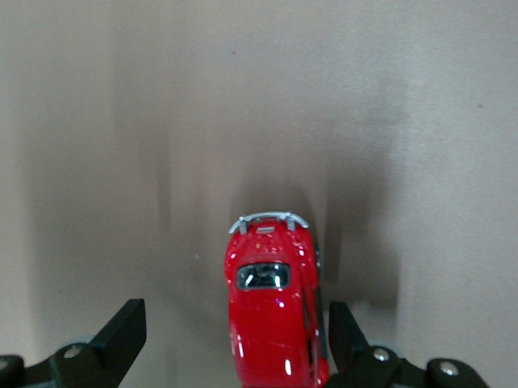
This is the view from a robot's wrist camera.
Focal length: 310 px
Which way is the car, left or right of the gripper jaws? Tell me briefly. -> Right, judging by the image.
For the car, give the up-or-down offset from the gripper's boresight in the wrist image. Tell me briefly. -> Target offset 3.5 centimeters up.
